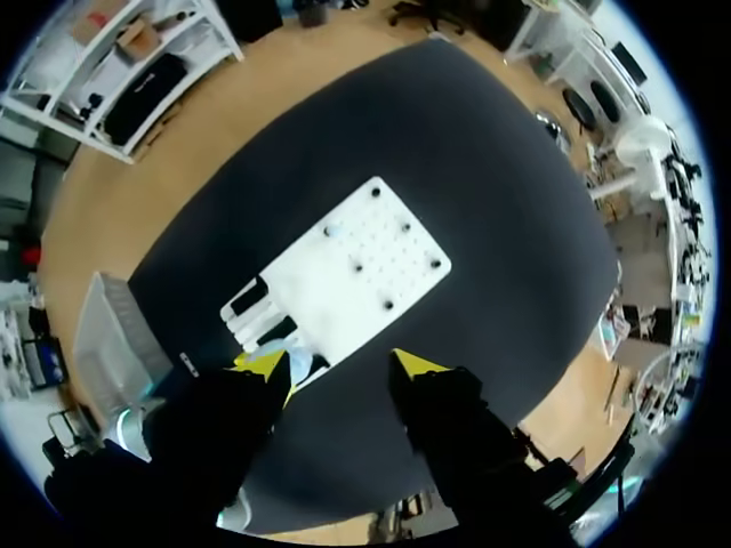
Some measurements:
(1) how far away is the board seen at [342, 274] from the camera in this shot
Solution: 31.2 centimetres.
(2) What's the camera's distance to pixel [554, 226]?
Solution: The camera is 30.6 centimetres from pixel [554, 226].
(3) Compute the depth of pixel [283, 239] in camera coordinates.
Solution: Looks like 32.5 centimetres.
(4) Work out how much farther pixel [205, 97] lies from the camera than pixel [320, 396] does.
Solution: 87.4 centimetres.
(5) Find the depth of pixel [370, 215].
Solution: Pixel [370, 215] sits about 31.5 centimetres away.
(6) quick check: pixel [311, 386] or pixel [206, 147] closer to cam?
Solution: Pixel [311, 386] is in front.
